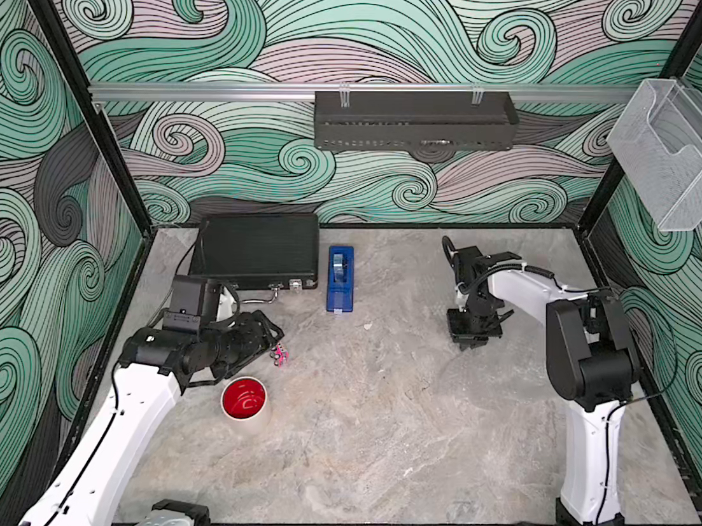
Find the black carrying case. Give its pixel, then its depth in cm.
(224, 255), 110.1 cm
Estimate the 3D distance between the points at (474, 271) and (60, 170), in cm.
81.9
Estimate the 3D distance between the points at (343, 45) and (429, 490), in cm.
84.3
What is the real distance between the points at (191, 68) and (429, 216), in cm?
68.1
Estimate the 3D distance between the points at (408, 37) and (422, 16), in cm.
4.6
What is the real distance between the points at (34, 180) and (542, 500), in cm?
107.2
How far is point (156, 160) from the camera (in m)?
1.131
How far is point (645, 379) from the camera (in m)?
0.993
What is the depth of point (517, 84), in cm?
97.3
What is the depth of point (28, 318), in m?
0.830
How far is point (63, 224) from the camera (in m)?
0.924
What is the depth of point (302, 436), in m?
0.879
